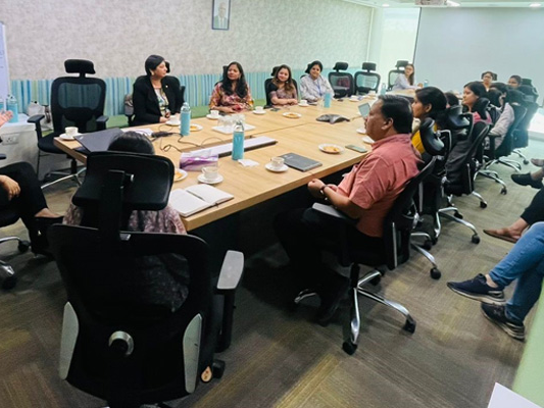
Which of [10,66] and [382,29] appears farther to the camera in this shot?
[382,29]

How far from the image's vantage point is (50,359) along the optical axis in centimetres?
194

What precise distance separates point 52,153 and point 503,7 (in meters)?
8.22

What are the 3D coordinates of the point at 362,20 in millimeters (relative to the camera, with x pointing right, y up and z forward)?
(2049, 4104, 9339)

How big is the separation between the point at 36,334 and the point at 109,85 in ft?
11.7

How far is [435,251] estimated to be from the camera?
3.14m

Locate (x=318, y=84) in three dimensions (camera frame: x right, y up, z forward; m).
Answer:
(0.65, 1.63, 5.71)

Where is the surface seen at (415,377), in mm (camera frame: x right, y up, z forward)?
(662, -798, 1894)

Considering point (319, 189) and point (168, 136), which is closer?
point (319, 189)

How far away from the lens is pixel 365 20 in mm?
9442

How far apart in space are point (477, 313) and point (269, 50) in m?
5.81

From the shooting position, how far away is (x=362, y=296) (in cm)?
251

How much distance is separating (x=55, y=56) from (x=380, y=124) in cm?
385

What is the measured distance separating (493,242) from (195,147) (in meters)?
2.45

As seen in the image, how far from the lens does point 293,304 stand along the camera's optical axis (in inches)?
92.2

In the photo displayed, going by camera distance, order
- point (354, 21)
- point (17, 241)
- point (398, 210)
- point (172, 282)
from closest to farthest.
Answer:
1. point (172, 282)
2. point (398, 210)
3. point (17, 241)
4. point (354, 21)

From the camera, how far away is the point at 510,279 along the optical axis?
221 cm

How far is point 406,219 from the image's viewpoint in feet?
6.49

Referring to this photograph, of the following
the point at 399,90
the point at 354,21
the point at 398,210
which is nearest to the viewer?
the point at 398,210

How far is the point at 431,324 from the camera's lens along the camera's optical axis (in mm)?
2269

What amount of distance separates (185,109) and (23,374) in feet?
6.02

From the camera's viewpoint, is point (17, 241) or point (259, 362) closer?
point (259, 362)

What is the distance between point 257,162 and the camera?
253 cm
